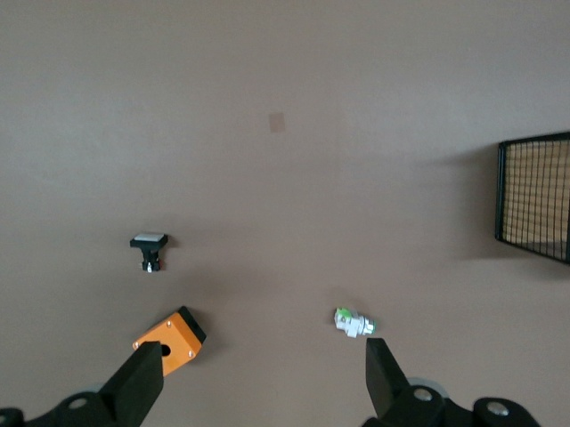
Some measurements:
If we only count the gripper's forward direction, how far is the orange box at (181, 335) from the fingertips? Around 35.5 cm
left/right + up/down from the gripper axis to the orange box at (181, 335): Left 15.5 cm and down 15.3 cm
